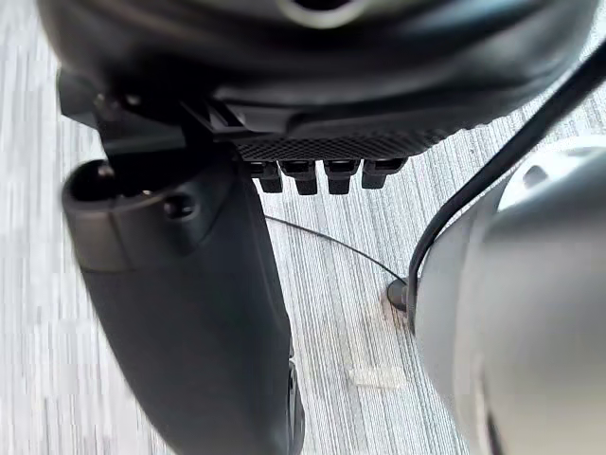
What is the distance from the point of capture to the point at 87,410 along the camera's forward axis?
0.683 m

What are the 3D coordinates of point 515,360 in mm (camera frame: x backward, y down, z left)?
(-128, 58, -92)

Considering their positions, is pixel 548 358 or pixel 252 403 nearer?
pixel 252 403

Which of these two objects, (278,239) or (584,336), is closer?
(584,336)

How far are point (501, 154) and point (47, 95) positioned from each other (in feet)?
3.958

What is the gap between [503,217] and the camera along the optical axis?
149mm

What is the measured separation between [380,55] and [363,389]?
2.088ft

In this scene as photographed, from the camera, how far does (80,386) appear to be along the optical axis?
69.8cm

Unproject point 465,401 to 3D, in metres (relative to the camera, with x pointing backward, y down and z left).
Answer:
(-0.156, 0.092, -0.085)

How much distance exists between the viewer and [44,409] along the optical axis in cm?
72.7

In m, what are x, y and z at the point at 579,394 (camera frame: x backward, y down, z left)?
(-0.106, 0.061, -0.102)

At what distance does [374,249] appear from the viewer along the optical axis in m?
0.594

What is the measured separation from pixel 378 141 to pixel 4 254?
1208 millimetres

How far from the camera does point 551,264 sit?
0.121 meters

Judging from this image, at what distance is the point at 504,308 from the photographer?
0.447 ft

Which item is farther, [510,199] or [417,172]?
[417,172]

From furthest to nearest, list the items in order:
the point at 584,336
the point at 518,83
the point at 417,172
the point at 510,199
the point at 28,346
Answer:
the point at 28,346 → the point at 417,172 → the point at 510,199 → the point at 584,336 → the point at 518,83

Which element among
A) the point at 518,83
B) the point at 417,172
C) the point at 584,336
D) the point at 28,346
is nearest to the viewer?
the point at 518,83

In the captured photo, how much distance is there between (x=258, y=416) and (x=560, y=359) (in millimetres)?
120

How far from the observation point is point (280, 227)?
685 millimetres

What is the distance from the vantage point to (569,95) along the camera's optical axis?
9.6cm

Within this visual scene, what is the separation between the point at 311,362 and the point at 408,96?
2.119 ft

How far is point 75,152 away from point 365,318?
893 mm
